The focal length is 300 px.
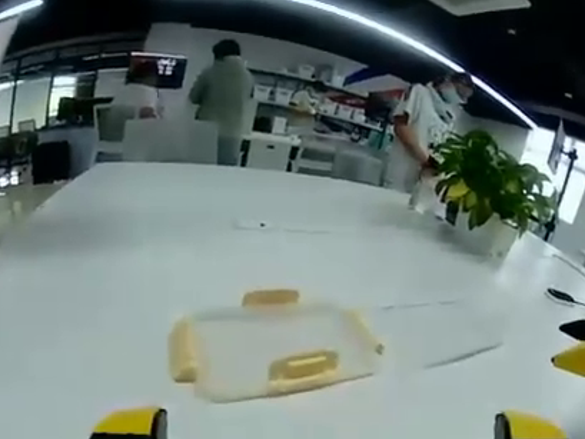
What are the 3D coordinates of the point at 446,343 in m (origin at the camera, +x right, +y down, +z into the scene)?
(0.187, 0.147, 0.308)

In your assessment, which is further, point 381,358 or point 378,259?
point 378,259

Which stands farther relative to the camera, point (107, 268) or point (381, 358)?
point (107, 268)

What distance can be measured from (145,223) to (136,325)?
271 mm

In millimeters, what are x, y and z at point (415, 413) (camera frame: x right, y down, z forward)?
(104, 165, 204)

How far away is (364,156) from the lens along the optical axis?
300.0cm

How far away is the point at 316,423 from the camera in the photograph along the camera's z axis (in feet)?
0.621

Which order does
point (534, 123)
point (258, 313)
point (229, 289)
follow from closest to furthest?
1. point (258, 313)
2. point (229, 289)
3. point (534, 123)

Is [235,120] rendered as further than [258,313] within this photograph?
Yes

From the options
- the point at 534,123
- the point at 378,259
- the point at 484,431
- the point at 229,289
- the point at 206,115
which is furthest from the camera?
the point at 534,123

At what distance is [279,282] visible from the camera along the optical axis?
385mm

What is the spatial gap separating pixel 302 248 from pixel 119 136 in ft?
6.873

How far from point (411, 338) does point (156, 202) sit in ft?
1.823

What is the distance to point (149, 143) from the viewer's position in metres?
1.244

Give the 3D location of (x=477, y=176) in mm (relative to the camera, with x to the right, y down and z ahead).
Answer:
(450, -126, 648)

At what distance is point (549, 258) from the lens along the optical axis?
3.135 feet

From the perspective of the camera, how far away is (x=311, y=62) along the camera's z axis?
5.500 m

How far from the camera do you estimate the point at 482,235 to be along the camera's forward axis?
0.679 m

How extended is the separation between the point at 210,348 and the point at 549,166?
232.7 cm

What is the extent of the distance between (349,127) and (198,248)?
5.451 metres

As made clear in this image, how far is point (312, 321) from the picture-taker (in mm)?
318

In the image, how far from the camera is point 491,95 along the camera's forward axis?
4.296 metres

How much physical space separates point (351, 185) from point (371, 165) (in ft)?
6.300
